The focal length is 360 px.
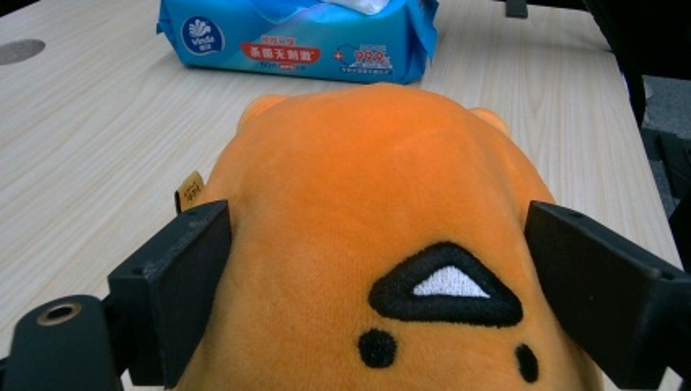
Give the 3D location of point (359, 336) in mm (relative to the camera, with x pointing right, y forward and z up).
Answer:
(3, 66, -26)

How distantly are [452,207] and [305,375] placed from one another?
0.147ft

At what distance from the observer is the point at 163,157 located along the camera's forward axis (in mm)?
228

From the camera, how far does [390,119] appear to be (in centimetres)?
8.8

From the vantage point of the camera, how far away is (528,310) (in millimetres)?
71

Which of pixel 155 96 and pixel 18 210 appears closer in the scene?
pixel 18 210

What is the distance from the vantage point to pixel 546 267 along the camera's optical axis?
8.4 cm

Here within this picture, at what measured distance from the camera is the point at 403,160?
80mm

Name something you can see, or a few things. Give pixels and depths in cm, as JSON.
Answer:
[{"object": "orange plush toy", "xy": [367, 212], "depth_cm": 7.5}]

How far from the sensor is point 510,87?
0.898 ft

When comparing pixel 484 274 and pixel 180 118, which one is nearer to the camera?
pixel 484 274

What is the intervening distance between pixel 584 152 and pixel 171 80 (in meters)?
0.308

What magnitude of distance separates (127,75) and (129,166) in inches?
4.64

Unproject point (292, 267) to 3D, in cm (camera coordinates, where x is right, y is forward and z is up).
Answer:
(-1.1, 7.3, -1.5)

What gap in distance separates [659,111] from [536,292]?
1615 mm

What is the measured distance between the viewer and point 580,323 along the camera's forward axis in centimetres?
7.5

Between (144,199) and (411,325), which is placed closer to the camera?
(411,325)

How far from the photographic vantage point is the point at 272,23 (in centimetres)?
25.0
